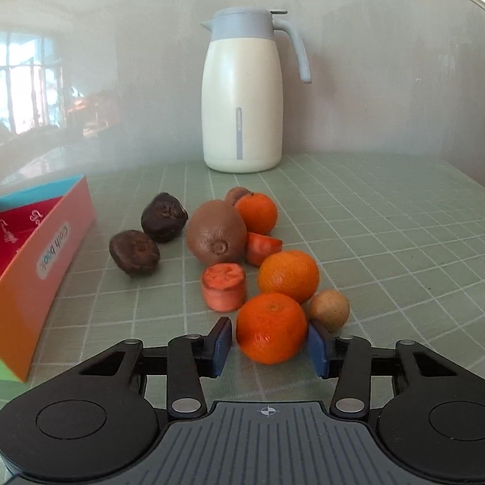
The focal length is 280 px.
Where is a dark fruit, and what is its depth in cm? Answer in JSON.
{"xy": [163, 219], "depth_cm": 24.5}
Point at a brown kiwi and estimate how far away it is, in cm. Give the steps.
Location: (215, 234)
Edges: (186, 232), (246, 232)
Size in the image = 246 - 186 = 60 px
Real size ≈ 4.5 cm
Depth = focal length * real size / size in the image = 280 * 4.5 / 60 = 21.0 cm
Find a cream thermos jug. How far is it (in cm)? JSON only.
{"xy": [242, 83], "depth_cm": 33.0}
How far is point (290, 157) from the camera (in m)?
0.47
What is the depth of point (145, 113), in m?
0.42
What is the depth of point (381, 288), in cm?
20.2
